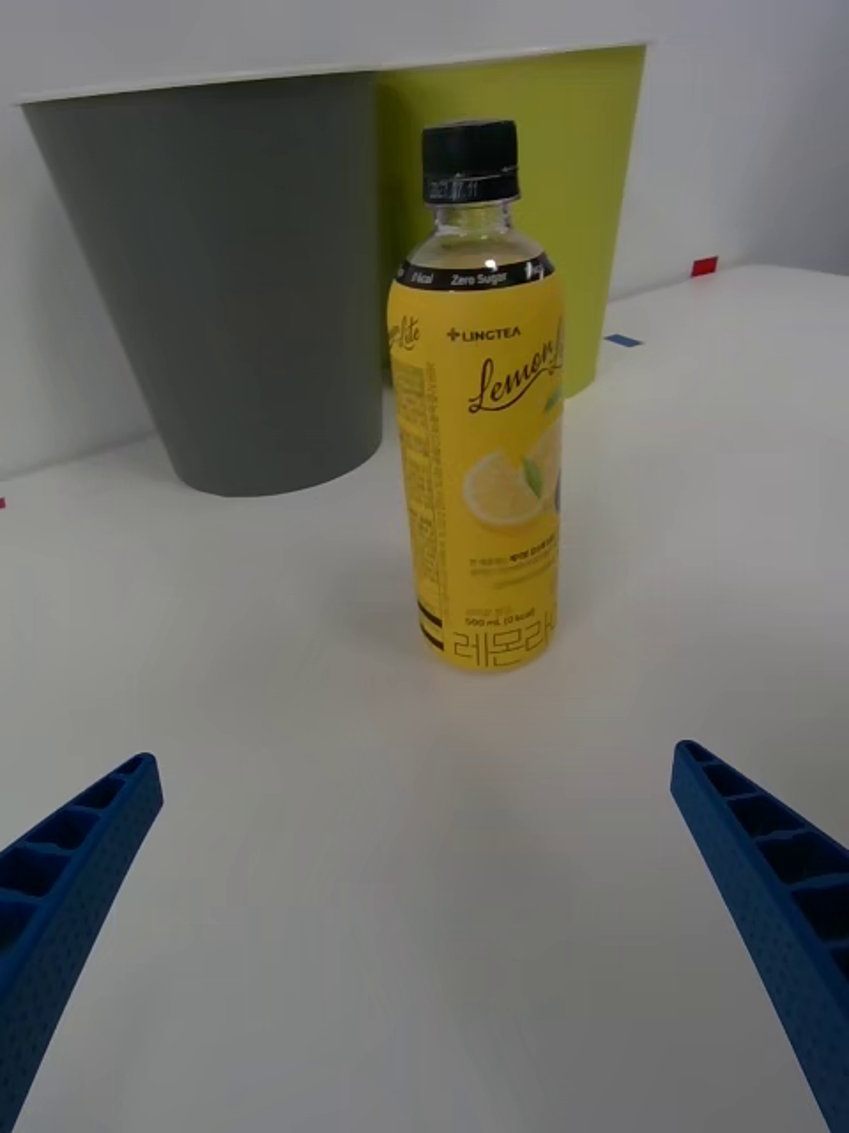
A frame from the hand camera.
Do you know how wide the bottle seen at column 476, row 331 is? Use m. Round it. 0.06 meters
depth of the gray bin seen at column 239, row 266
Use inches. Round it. 15 inches
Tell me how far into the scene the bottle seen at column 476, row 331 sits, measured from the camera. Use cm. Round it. 22 centimeters
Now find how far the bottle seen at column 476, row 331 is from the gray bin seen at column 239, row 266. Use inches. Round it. 8 inches
